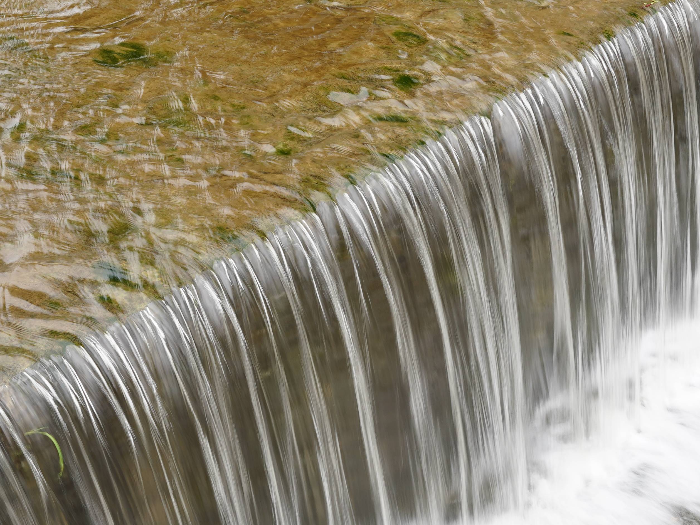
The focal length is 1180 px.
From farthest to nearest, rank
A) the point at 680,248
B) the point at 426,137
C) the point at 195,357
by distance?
the point at 680,248 → the point at 426,137 → the point at 195,357

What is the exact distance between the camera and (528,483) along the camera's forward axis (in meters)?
3.22

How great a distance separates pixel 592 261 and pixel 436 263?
679 mm

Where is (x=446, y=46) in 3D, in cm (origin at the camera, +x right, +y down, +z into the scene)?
(26, -58, 313)

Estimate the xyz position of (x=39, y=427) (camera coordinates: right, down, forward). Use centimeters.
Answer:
(-55, 29, 211)

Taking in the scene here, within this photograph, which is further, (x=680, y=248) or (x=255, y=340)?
(x=680, y=248)

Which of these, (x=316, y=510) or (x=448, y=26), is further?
(x=448, y=26)

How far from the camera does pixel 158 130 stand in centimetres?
281

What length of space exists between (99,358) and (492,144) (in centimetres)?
117

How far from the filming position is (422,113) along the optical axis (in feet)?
9.44

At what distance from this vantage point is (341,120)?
9.30 ft

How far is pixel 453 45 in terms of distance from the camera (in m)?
3.14

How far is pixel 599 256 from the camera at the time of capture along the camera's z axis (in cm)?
330

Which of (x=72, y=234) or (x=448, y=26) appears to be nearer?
(x=72, y=234)

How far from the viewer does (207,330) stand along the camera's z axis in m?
2.36

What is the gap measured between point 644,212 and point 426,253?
95 centimetres

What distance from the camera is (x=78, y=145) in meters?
2.78

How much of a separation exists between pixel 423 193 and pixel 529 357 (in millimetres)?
658

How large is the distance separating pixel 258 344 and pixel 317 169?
456mm

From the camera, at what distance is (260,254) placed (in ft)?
8.07

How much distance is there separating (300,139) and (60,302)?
2.41 ft

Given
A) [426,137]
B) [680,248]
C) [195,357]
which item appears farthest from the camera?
[680,248]

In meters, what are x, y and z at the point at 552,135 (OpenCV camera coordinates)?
(0.53, -0.33, 3.03)
